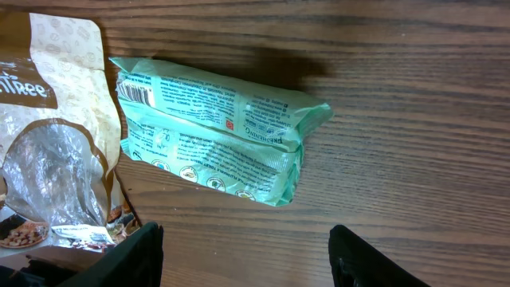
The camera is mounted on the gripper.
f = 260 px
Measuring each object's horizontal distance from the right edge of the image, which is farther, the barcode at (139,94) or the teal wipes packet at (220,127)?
the barcode
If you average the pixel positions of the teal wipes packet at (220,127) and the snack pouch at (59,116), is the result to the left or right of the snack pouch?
right
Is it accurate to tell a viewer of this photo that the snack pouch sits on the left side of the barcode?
yes
